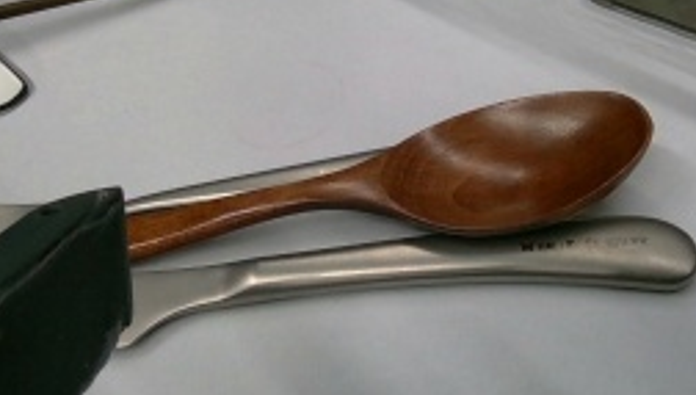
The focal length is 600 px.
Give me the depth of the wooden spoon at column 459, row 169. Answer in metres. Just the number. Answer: 0.146
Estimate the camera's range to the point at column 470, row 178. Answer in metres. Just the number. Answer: 0.144
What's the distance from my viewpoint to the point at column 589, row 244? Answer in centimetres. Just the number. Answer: 14.0
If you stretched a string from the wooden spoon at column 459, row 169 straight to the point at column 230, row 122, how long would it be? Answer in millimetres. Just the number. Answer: 84
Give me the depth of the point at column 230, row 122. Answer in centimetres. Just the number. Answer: 19.6
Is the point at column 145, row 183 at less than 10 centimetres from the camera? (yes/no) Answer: No
